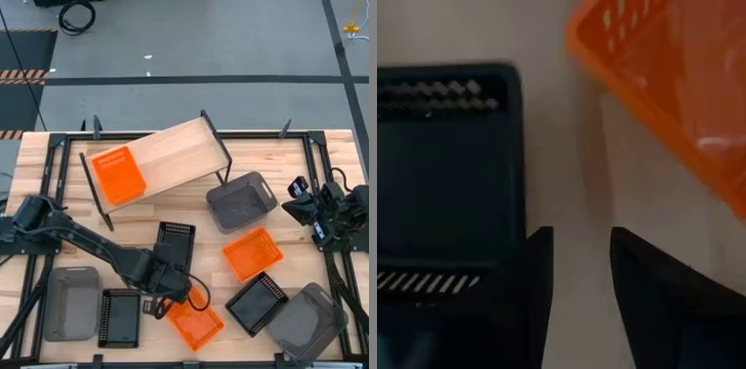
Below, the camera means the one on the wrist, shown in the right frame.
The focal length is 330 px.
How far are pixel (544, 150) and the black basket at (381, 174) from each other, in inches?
Estimated: 3.7 inches.
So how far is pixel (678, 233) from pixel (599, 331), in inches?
The distance is about 2.8 inches.
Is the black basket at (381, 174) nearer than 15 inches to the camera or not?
Yes
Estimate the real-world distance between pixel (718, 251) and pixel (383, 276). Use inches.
approx 7.3 inches
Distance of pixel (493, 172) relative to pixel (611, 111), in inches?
Looks like 2.8 inches.
